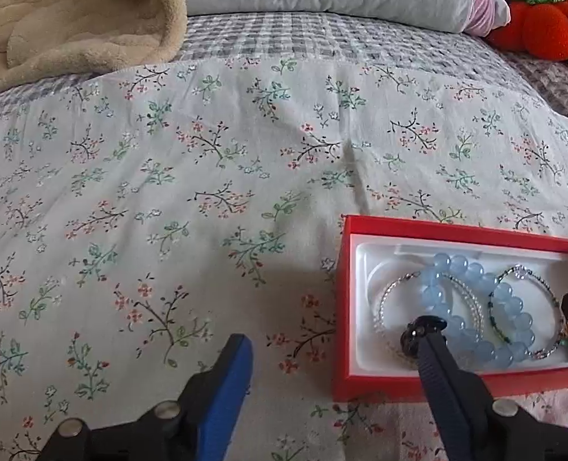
Euclidean the spot at (62,273)–the spot at (520,325) (cm) ... 32.0
red jewelry box position in the image ... (346,318)
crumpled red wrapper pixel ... no crumpled red wrapper visible
